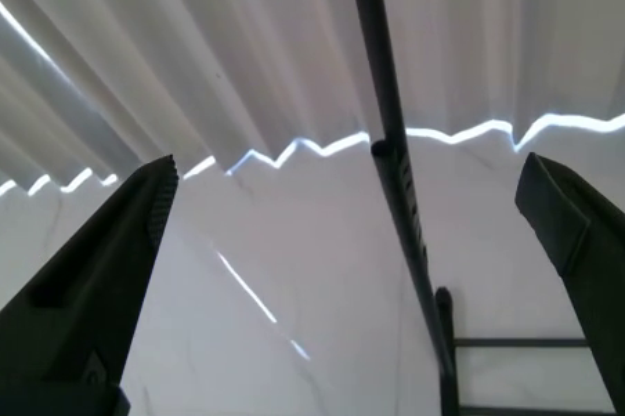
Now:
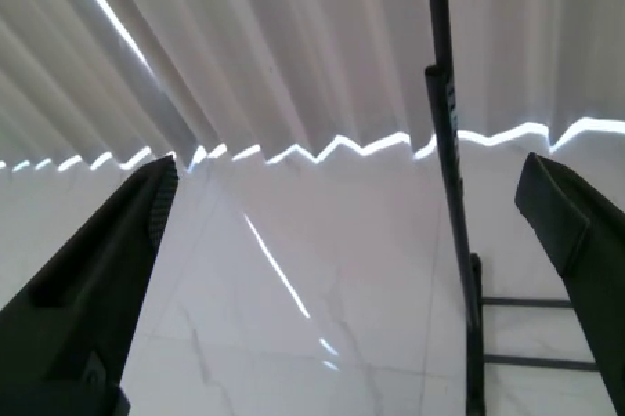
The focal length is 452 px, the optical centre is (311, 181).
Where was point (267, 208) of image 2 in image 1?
[221, 231]
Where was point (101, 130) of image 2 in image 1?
[33, 153]
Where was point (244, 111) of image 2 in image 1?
[187, 126]
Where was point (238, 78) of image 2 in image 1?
[176, 92]
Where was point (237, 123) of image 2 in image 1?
[185, 138]
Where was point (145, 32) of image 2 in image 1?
[64, 48]
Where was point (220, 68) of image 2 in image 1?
[155, 83]
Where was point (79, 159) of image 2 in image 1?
[13, 185]
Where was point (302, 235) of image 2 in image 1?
[259, 261]
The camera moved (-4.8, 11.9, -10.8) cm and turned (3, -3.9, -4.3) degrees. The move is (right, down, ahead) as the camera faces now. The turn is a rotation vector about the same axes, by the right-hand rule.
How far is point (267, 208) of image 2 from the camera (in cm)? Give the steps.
Match in image 1: (221, 231)
Lens distortion: small
Corrected for the turn = (221, 231) rotated by (-3, 3.9, 4.3) degrees = (248, 249)
Parallax in y = 249 - 208 = 41 px
Pixels from centre = 249 - 181 = 68 px
Depth = (focal length * move down - pixels from centre * move ahead) / parallax = (452 * 11.9 - 68 * (-10.8)) / 41 = (5378.8 - (-734.4)) / 41 = 6113.2 / 41 = 149.1 cm
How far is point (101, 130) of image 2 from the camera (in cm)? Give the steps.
Match in image 1: (33, 153)
Lens distortion: small
Corrected for the turn = (33, 153) rotated by (-3, 3.9, 4.3) degrees = (76, 159)
Parallax in y = 159 - 130 = 29 px
Pixels from centre = 159 - 181 = -22 px
Depth = (focal length * move down - pixels from centre * move ahead) / parallax = (452 * 11.9 - (-22) * (-10.8)) / 29 = (5378.8 - 237.6) / 29 = 5141.2 / 29 = 177.3 cm
